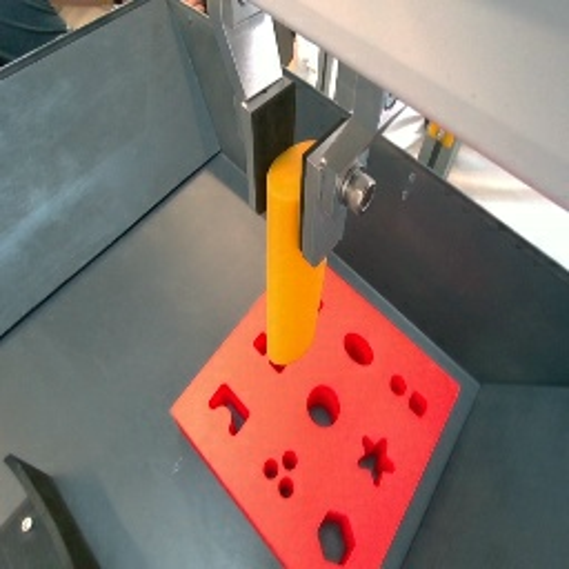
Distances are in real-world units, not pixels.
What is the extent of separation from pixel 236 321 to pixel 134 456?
6.86 inches

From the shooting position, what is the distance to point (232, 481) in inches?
13.49

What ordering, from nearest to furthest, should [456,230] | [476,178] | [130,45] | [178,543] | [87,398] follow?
[178,543], [456,230], [87,398], [130,45], [476,178]

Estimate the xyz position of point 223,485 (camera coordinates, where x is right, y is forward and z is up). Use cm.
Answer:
(-5.9, 37.2, -16.3)

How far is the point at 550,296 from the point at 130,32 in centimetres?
61.0

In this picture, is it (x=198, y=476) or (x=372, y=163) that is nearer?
(x=198, y=476)

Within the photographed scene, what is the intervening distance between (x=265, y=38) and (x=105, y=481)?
15.63 inches

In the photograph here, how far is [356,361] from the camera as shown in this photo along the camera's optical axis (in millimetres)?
443

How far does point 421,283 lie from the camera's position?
44.6 centimetres

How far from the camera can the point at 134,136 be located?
535 millimetres

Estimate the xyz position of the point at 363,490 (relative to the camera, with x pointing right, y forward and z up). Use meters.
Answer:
(0.085, 0.342, -0.153)

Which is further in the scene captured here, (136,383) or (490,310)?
(136,383)

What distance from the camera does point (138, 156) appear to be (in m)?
0.54

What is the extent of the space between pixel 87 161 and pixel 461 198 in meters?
0.50

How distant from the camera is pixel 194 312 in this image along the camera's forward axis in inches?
18.88

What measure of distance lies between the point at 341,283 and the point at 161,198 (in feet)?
1.02

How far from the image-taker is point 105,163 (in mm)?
514

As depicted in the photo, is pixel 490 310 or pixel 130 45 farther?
pixel 130 45

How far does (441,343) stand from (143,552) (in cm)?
40.2

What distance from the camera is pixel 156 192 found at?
21.88 inches

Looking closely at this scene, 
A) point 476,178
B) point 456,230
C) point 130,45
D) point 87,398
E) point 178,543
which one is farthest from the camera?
point 476,178

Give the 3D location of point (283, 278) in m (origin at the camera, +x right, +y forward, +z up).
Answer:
(0.003, 0.178, 0.002)

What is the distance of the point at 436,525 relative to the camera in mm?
359
